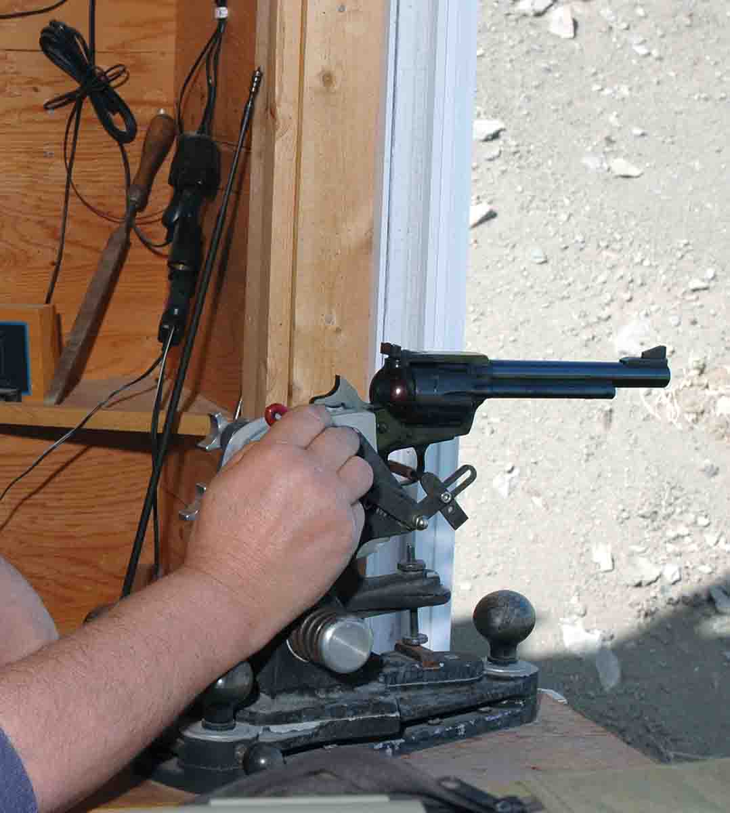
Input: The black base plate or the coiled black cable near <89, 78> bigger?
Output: The black base plate.
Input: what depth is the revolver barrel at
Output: That's 146 cm.
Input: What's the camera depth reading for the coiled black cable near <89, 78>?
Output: Approximately 207 cm.
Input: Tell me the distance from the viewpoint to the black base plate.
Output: 138 cm or so.
